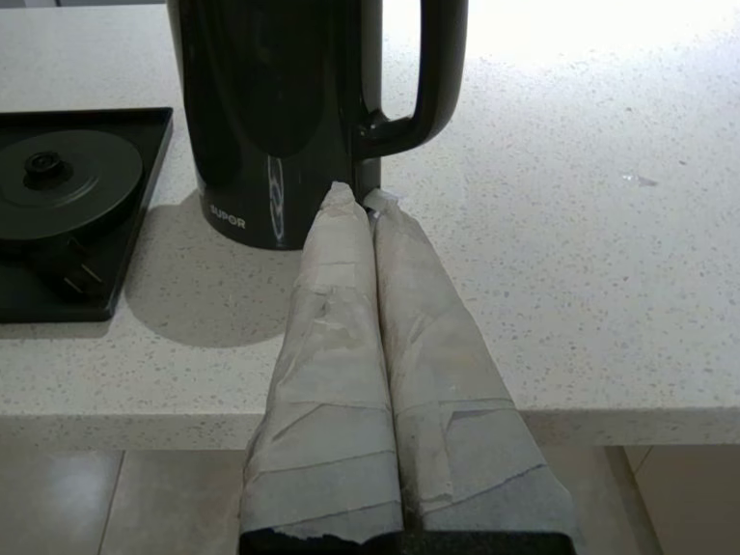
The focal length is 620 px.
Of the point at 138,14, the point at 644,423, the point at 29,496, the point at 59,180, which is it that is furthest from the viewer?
the point at 29,496

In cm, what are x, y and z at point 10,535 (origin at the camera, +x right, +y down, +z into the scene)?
(-67.8, 48.6, 111.3)

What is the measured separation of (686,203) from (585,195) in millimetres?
71

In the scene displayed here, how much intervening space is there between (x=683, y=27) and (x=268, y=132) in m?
0.53

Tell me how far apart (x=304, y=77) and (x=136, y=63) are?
1.122 ft

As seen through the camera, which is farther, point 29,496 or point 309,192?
point 29,496

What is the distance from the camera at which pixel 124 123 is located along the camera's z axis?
530 millimetres

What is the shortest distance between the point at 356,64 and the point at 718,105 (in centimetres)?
38.1

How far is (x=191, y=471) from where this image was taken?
121.4cm

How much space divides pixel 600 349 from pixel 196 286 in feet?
0.82

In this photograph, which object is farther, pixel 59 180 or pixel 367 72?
pixel 59 180

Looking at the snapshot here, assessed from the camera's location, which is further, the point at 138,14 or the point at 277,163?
the point at 138,14

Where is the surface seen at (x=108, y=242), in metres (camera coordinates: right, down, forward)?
(-0.183, -0.024, 0.418)

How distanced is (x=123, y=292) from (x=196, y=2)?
0.18 metres

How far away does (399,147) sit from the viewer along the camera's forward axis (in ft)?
1.24

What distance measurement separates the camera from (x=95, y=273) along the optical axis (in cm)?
39.4

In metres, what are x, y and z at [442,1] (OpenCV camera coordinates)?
(0.034, -0.133, 0.303)

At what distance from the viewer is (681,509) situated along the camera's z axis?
104.8cm

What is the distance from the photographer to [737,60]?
62.8 cm

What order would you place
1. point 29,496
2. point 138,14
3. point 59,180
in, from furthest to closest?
point 29,496, point 138,14, point 59,180

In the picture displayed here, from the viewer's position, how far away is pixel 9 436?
337 mm

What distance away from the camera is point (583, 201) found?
0.47 metres

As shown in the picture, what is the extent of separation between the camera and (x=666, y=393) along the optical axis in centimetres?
35.6
